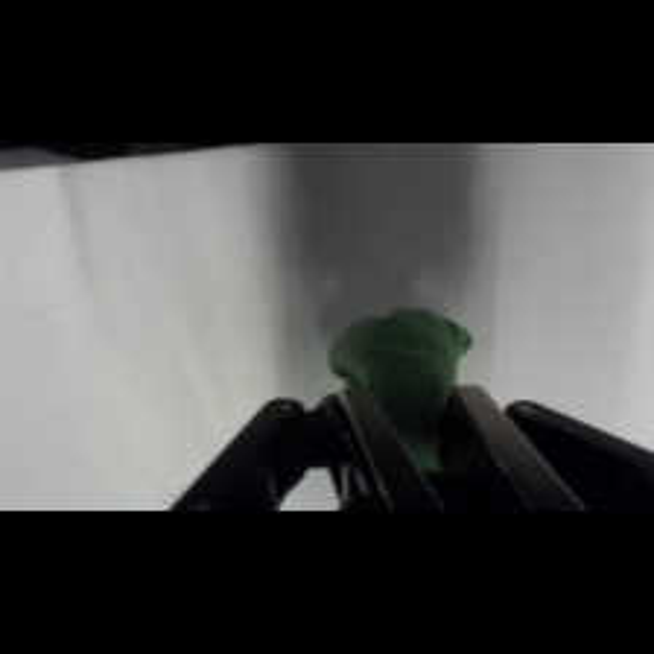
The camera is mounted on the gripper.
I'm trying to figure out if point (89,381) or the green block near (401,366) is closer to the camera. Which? the green block near (401,366)
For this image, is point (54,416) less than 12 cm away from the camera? no
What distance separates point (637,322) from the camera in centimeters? ~22.4 cm
